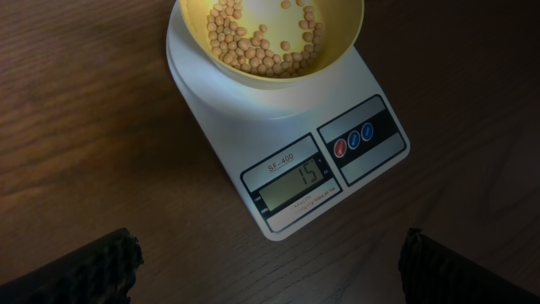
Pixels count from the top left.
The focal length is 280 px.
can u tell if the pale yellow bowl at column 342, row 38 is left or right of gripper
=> right
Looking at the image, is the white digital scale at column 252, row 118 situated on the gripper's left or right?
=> left
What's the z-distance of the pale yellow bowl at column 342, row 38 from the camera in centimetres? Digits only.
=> 18.8
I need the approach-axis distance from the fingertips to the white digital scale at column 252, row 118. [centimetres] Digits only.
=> 13.4
